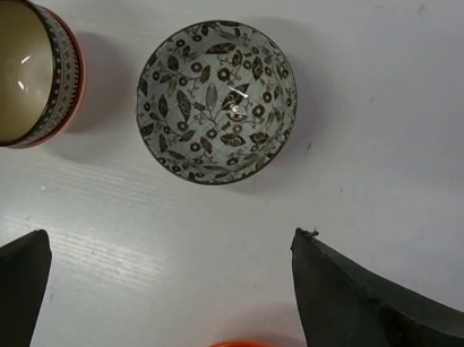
the grey-patterned bowl @ (x=216, y=87) lateral side relative to the gripper = right
end effector approach distance the grey-patterned bowl @ (x=216, y=87) = 21 centimetres
